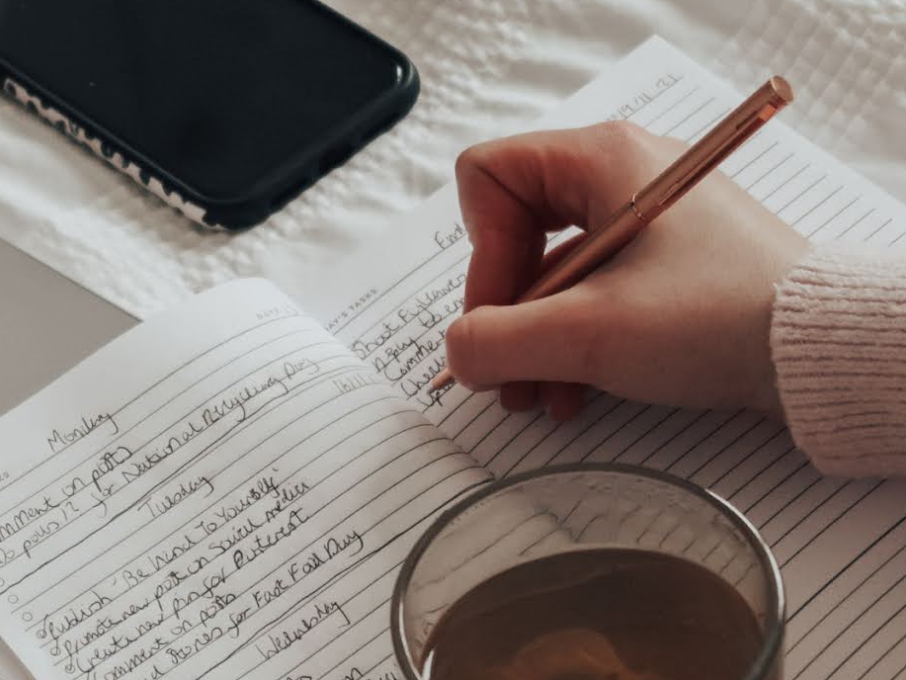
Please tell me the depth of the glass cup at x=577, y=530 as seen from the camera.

61.6 cm

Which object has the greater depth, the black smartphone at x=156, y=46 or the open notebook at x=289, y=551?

The black smartphone

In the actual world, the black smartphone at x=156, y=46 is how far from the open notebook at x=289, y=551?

18.6 cm

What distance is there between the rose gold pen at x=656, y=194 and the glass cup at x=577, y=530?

10.8 cm

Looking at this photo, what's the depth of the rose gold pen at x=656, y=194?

68.0 cm

